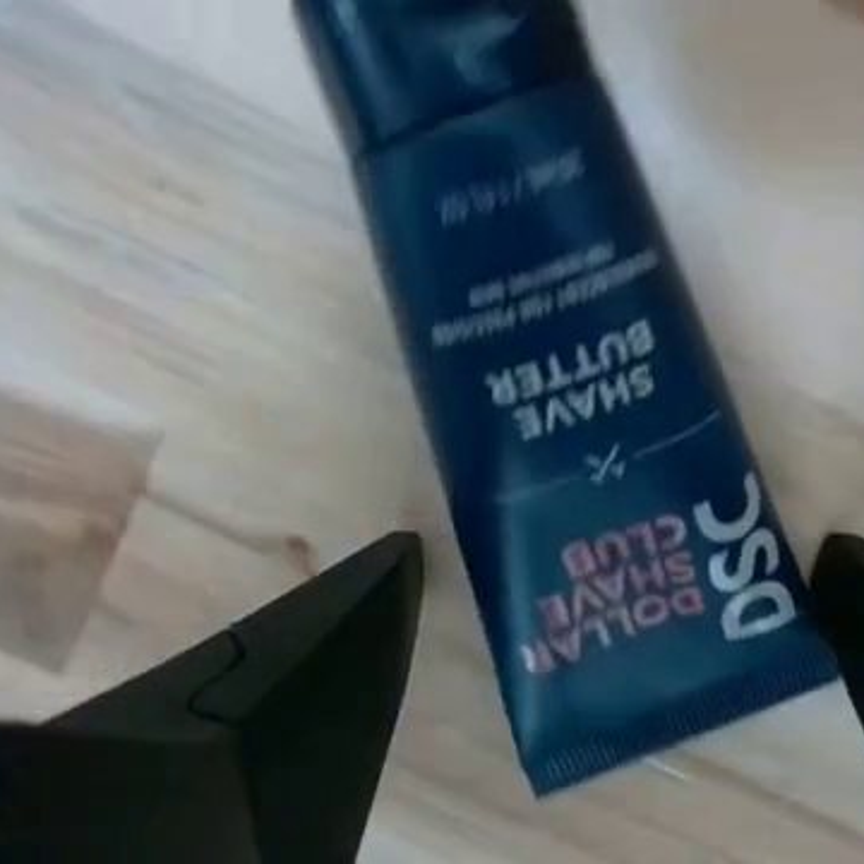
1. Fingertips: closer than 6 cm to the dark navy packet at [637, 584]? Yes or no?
Yes
